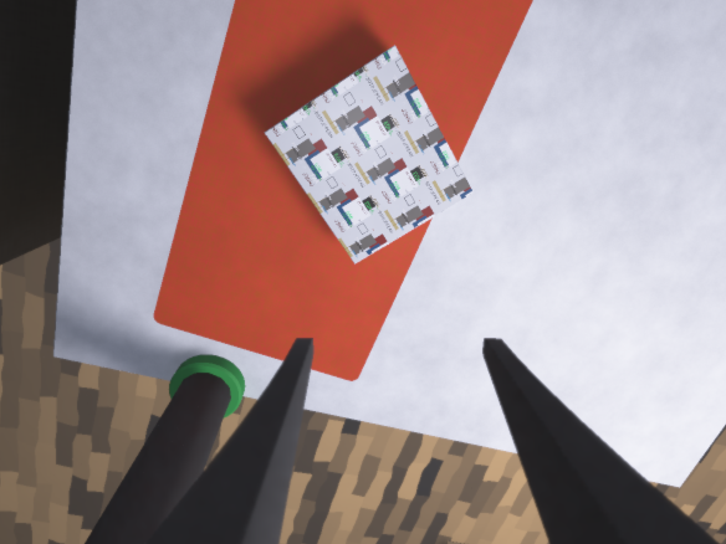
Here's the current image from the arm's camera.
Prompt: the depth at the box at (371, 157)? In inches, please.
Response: 15.6 inches

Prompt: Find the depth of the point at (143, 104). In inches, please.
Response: 16.4 inches

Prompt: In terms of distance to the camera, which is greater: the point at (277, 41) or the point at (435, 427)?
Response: the point at (435, 427)

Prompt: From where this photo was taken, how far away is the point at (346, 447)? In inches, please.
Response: 57.4 inches

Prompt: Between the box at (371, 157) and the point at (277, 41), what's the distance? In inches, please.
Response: 5.8 inches

